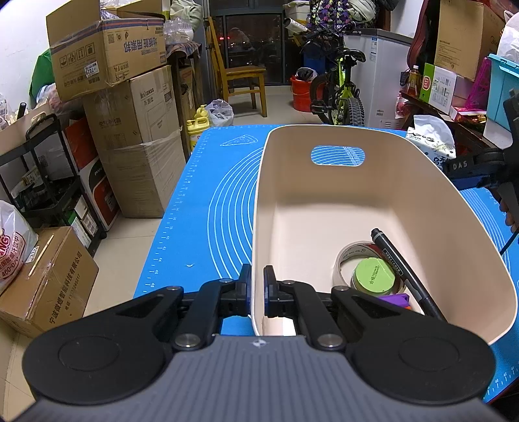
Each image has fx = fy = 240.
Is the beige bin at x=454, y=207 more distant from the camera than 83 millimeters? yep
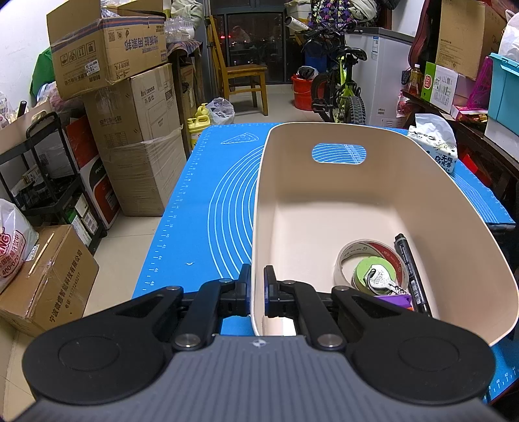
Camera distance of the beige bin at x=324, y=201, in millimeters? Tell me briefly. That's 347 millimeters.
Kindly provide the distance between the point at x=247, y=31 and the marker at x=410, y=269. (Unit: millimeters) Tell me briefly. About 3109 millimeters.
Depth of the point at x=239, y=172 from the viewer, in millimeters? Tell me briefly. It's 426 millimeters away.
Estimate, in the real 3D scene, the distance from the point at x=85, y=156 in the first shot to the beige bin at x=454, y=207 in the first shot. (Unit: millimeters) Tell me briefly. Straight line: 1082 millimeters.
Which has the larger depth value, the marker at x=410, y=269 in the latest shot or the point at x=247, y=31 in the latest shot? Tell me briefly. The point at x=247, y=31 in the latest shot is further.
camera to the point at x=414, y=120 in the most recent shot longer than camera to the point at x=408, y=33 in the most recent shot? nope
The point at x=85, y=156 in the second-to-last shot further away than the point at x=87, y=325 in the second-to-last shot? yep
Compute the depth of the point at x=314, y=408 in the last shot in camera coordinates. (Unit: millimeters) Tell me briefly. I'd say 36 millimeters.
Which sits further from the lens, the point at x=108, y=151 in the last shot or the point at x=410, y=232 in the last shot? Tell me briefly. The point at x=108, y=151 in the last shot.
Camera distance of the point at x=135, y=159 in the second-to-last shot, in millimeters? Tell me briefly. I'd estimate 826 millimeters.
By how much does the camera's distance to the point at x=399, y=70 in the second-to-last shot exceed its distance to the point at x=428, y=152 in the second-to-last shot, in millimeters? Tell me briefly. It's 679 millimeters deeper.
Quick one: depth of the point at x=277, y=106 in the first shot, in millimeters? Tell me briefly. 2196 millimeters or so.
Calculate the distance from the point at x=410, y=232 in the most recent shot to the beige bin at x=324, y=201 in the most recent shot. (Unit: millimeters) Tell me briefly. Approximately 132 millimeters.
